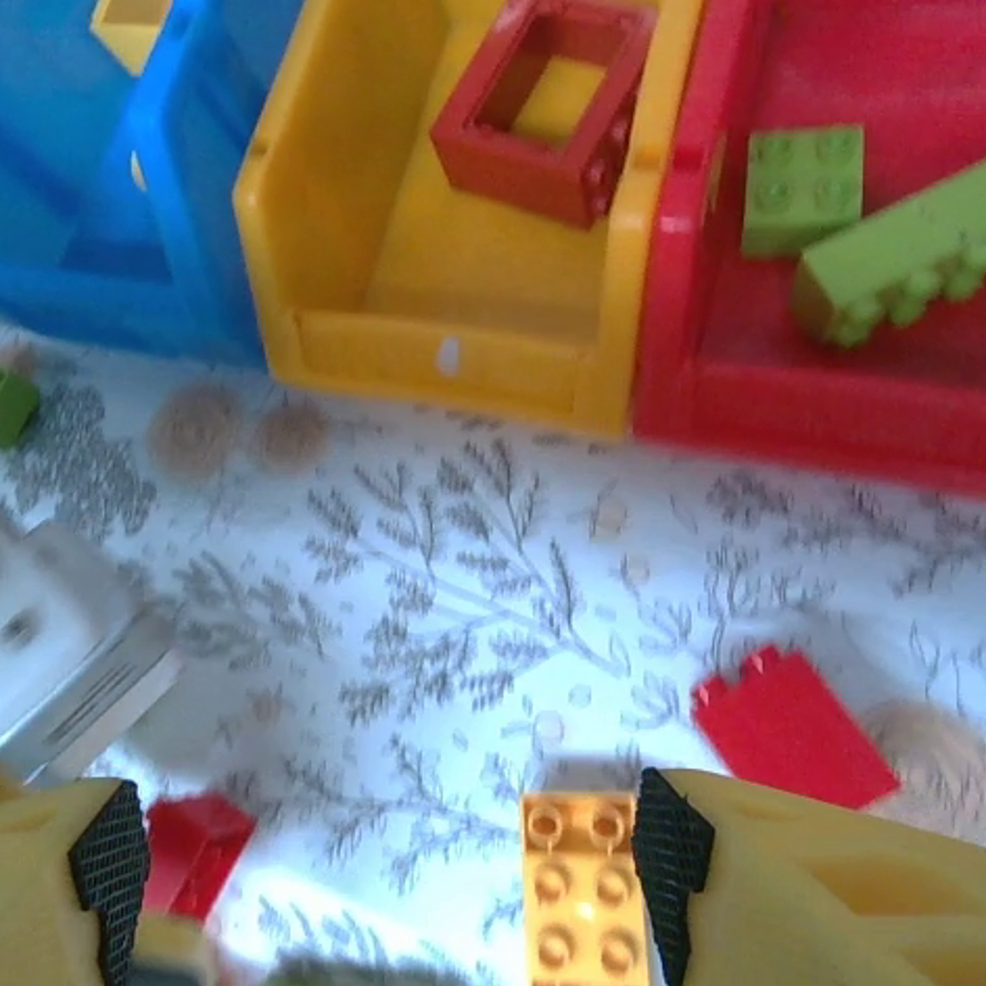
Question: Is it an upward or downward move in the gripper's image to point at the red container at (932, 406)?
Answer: up

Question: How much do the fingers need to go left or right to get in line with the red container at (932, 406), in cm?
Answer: 13.3 right

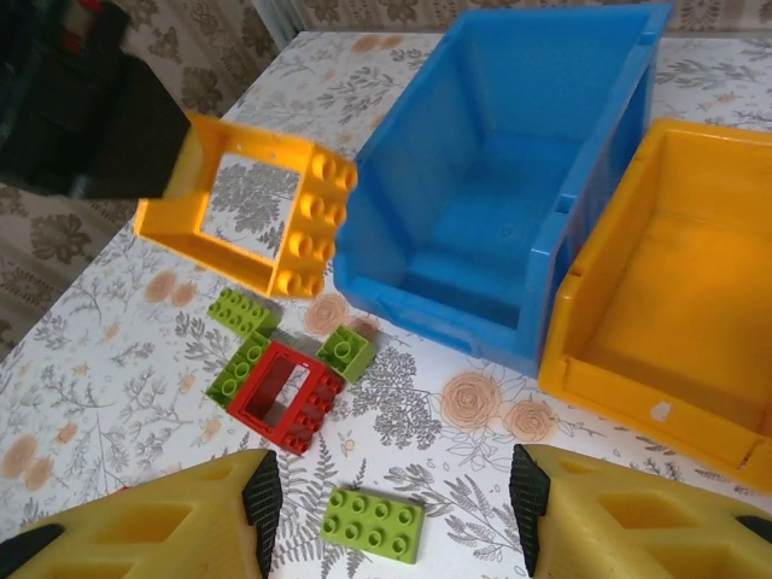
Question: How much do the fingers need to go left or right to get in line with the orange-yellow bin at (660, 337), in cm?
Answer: 17.3 right

